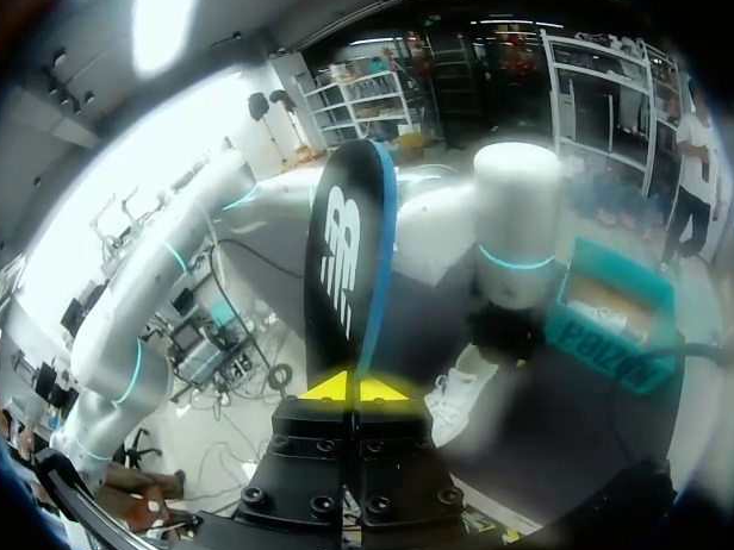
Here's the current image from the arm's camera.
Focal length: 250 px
Camera-to-spot at x=490, y=177 range?
1. 0.44 meters 2. 0.09 meters 3. 0.96 meters 4. 0.20 meters
4. 0.20 meters
how far is it the spot at x=409, y=133 to the spot at x=490, y=177
1. 3.53 meters 2. 5.29 meters
1. 3.53 meters
I'm trying to tell which is farther from the camera, the spot at x=520, y=305 or the spot at x=409, y=133.
1. the spot at x=520, y=305 2. the spot at x=409, y=133
2. the spot at x=409, y=133
camera to the spot at x=389, y=67 longer than camera to the spot at x=535, y=168?
1. Yes 2. No
1. Yes
Give the 3D distance separating the spot at x=180, y=131 and the spot at x=299, y=69.
1. 9.30 meters 2. 4.10 meters 3. 6.17 meters 4. 2.72 meters
4. 2.72 meters
Is the spot at x=299, y=69 or the spot at x=180, y=131 the nearer one?
1. the spot at x=180, y=131 2. the spot at x=299, y=69
1. the spot at x=180, y=131
Give an estimate of the distance between the spot at x=535, y=168 and the spot at x=389, y=67.
1. 2.47 meters 2. 3.64 meters 3. 7.88 meters 4. 5.35 meters
2. 3.64 meters
